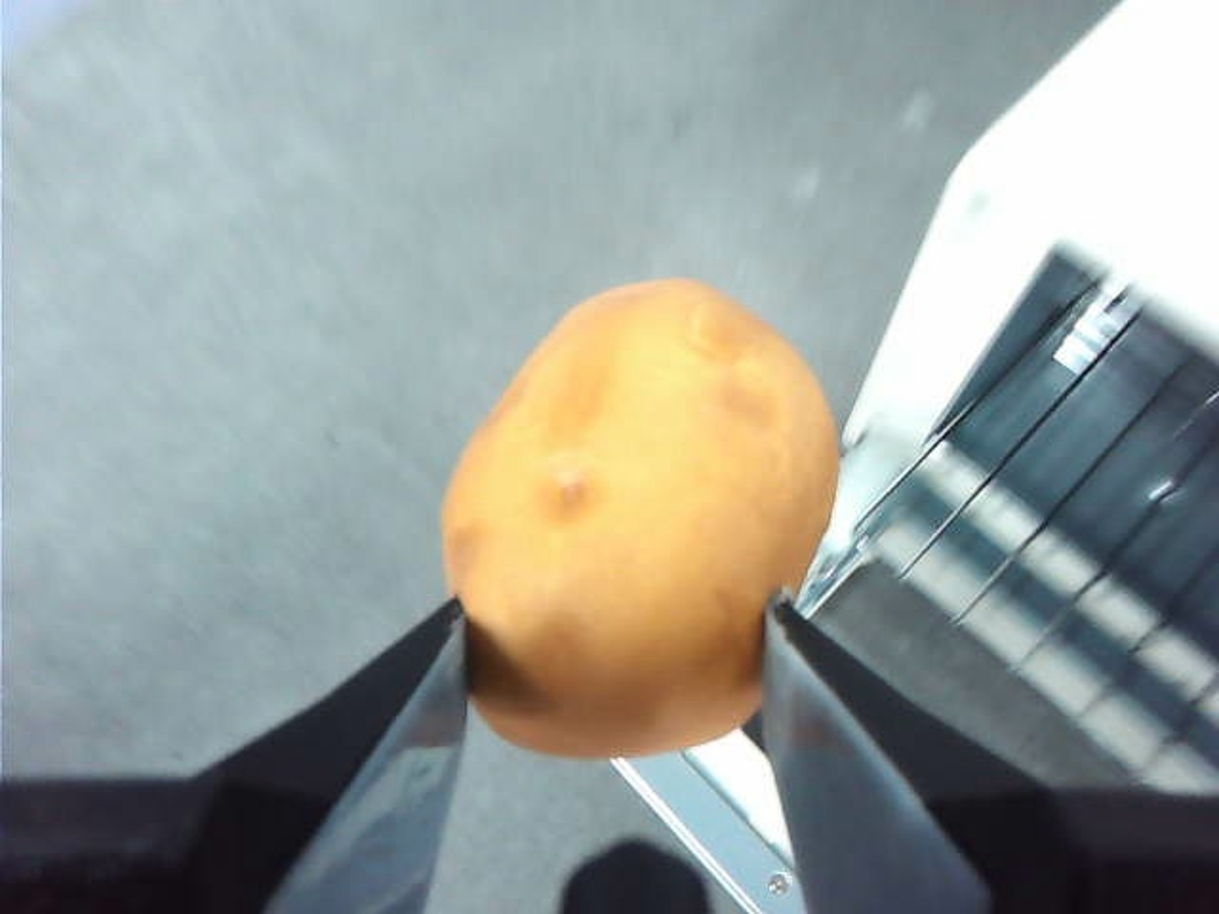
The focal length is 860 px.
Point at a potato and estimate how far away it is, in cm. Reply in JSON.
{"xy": [640, 490], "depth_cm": 11.6}
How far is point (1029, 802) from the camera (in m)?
0.07
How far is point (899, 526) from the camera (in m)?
0.35
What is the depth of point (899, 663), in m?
0.34
